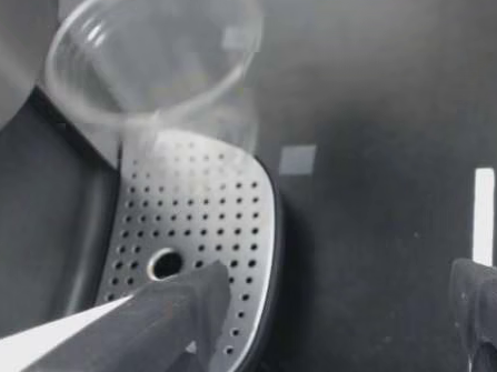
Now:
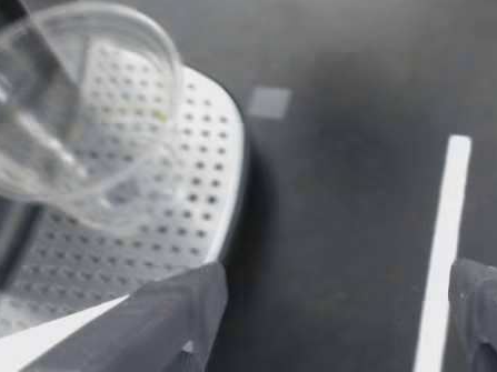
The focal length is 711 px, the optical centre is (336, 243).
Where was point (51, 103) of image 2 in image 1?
[96, 191]
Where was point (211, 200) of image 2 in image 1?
[251, 263]
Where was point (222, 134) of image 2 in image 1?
[255, 199]
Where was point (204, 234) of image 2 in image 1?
[247, 298]
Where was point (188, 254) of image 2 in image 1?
[235, 317]
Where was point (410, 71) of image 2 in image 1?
[428, 111]
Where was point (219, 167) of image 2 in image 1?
[255, 230]
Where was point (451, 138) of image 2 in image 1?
[476, 171]
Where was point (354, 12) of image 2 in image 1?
[367, 61]
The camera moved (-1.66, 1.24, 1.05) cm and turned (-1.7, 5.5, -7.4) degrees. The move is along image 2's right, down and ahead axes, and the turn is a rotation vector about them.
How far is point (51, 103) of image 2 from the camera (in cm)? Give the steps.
Match in image 1: (96, 191)
Lens distortion: small
With the camera's turn undone = (96, 191) rotated by (1.7, -5.5, 7.4) degrees = (27, 131)
Parallax in y = 131 - 103 = 28 px
Pixels from centre = 131 - 243 = -112 px
Depth = (focal length * move down - pixels from centre * move ahead) / parallax = (711 * 1.24 - (-112) * 1.05) / 28 = (881.64 - (-117.6)) / 28 = 999.24 / 28 = 35.7 cm
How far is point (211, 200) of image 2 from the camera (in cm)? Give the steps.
Match in image 1: (251, 263)
Lens distortion: small
With the camera's turn undone = (251, 263) rotated by (1.7, -5.5, 7.4) degrees = (180, 226)
Parallax in x = 180 - 211 = -31 px
Pixels from centre = 180 - 336 = -156 px
Depth = (focal length * move right - pixels from centre * move ahead) / parallax = (711 * (-1.66) - (-156) * 1.05) / (-31) = (-1180.26 - (-163.8)) / (-31) = -1016.46 / (-31) = 32.8 cm
